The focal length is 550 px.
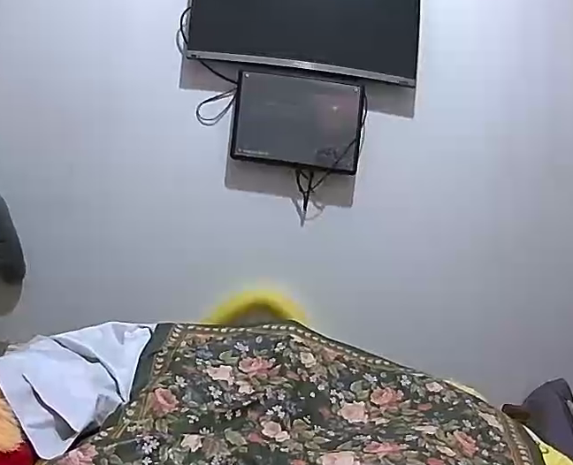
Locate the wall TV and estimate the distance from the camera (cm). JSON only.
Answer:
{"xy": [306, 5], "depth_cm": 168.4}

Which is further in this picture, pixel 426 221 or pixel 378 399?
pixel 426 221

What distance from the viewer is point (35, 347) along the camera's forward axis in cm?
92.3

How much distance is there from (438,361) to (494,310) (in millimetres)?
276

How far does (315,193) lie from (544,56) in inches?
40.08

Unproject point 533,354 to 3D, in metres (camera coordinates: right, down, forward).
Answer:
(0.949, 0.413, 1.864)

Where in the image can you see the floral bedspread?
[313,451]

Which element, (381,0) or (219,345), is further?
(381,0)

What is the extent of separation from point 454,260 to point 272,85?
0.840m

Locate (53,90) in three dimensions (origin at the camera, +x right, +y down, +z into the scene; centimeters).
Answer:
(-79.2, -52.7, 175.2)

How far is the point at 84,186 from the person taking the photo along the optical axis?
1.788 metres

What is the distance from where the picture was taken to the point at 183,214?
180.7cm

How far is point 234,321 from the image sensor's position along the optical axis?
1.822 metres

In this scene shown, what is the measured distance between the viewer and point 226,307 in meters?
1.832

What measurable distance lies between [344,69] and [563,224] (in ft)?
3.129

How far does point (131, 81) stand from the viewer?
5.767ft

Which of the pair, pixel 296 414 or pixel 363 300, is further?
pixel 363 300

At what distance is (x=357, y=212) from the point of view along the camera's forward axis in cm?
181.4

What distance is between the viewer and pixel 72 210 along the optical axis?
1795mm

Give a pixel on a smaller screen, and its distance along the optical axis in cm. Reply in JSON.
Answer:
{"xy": [296, 118], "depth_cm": 170.2}
